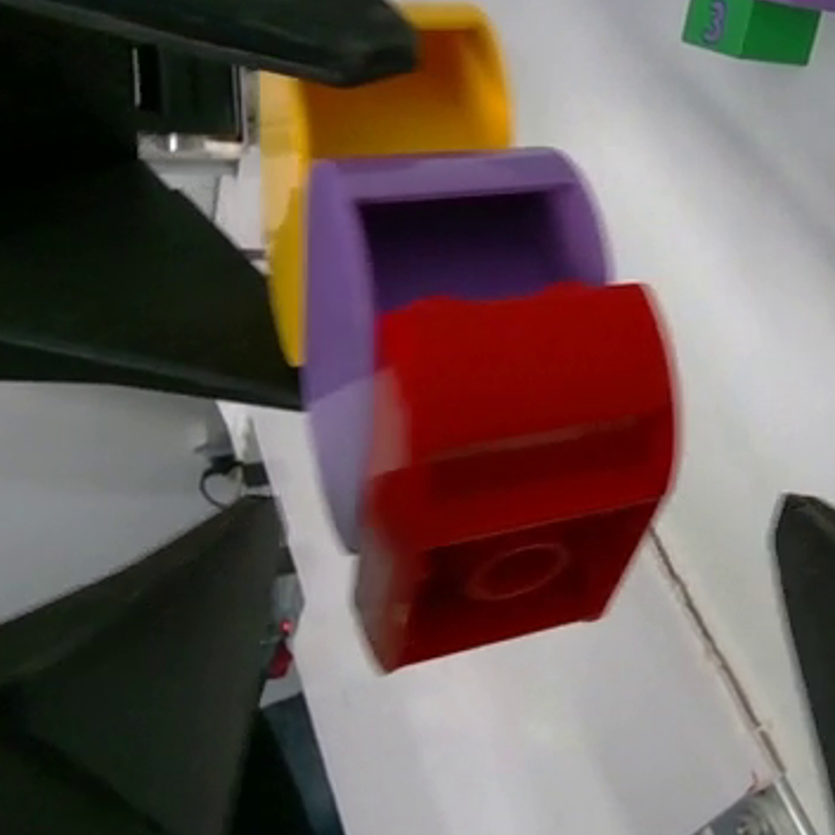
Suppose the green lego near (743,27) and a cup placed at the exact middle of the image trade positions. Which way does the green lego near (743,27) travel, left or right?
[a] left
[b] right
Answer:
[a]
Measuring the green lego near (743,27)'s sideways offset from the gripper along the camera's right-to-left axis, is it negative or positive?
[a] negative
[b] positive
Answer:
[a]
